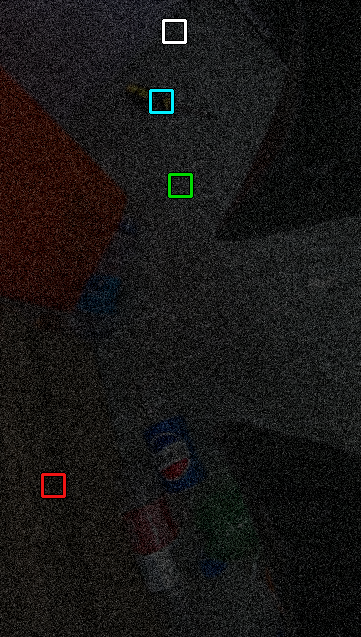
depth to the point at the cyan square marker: 0.553 m.
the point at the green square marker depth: 0.513 m.
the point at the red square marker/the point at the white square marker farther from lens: The point at the white square marker.
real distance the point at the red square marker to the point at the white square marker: 0.766 m.
